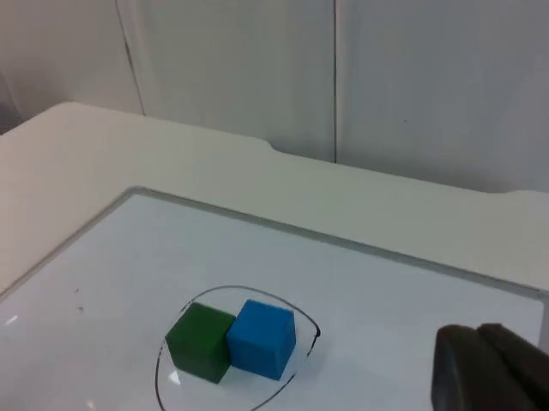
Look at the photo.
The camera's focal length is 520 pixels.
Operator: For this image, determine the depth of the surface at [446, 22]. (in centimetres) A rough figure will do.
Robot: Estimated at 65cm.
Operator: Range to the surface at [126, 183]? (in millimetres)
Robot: Roughly 816mm from the viewpoint.
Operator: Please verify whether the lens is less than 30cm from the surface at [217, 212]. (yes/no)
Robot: no
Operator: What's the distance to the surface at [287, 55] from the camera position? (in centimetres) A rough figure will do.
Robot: It's 79cm away.
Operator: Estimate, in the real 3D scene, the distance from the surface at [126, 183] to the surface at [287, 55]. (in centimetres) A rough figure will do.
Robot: About 32cm, straight-line.
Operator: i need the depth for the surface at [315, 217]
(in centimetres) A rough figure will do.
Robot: Estimated at 72cm.
